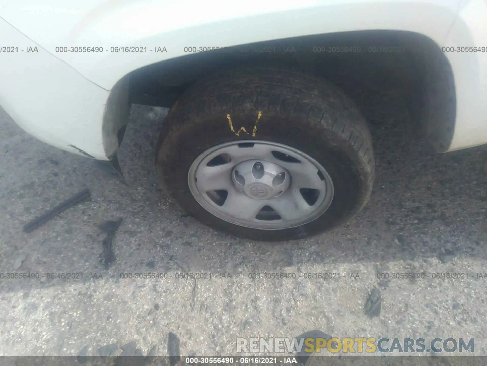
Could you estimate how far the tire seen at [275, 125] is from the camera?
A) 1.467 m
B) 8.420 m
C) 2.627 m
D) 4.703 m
A

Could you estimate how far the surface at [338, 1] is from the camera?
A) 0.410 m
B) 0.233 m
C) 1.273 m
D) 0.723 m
C

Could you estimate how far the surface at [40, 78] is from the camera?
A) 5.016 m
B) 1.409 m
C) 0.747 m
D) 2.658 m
B

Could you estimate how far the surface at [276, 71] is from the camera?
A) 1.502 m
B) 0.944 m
A

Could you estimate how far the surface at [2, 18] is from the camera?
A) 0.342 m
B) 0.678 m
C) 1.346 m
C

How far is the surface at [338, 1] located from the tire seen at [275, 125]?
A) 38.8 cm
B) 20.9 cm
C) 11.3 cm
A

